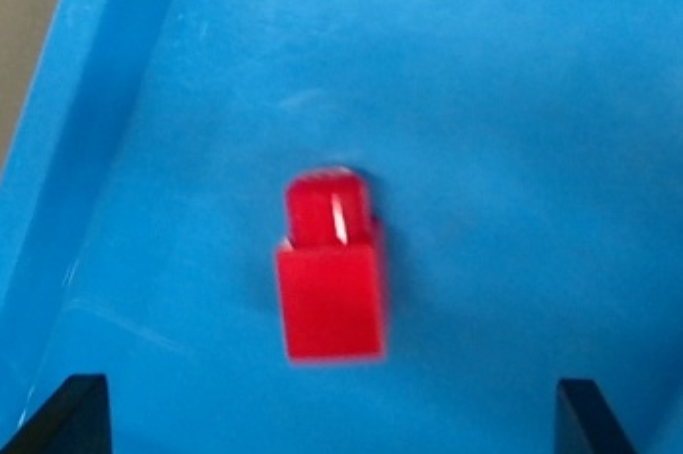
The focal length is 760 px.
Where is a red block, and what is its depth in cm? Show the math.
Pixel: (331, 251)
Edges: (323, 171), (335, 360)
Apparent size = √((335 − 323)² + (360 − 171)²) = 189 px
True size ≈ 5.9 cm
Depth = focal length × true size / apparent size = 760 × 5.9 / 189 = 23.7 cm
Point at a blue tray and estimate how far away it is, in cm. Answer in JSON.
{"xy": [637, 20], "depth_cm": 24.0}
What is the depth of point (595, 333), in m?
0.262
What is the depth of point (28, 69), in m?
0.256
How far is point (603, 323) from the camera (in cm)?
26.1
